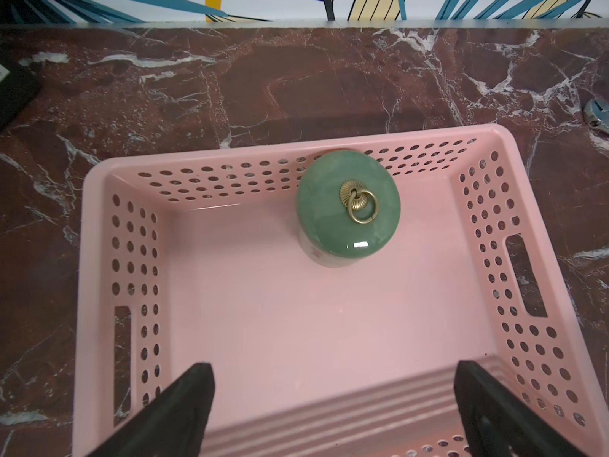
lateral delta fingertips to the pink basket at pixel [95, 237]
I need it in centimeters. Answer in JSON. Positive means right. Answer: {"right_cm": -15.4}
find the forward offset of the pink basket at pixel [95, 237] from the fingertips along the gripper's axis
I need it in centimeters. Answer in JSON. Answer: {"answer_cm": 8.3}
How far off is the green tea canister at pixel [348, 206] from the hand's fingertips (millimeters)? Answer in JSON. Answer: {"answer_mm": 105}
